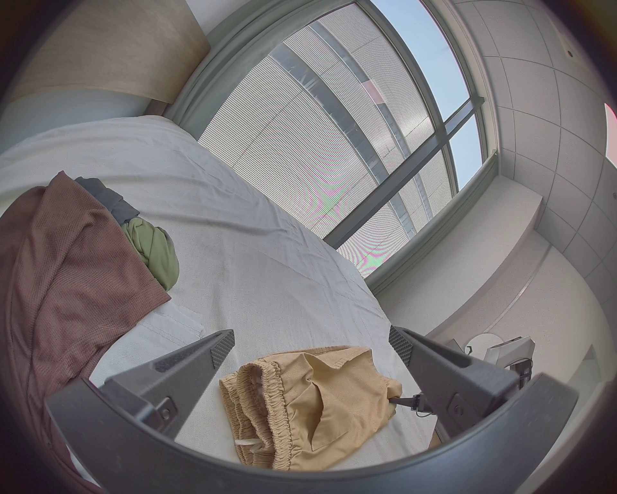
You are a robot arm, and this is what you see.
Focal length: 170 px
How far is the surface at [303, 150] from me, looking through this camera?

In camera coordinates, the surface at [303, 150] has a depth of 107.2 centimetres.

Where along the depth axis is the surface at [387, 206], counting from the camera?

By my estimate, the surface at [387, 206] is 148.9 centimetres from the camera.

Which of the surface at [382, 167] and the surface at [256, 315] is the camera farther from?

Between the surface at [382, 167] and the surface at [256, 315], the more distant from the lens is the surface at [382, 167].

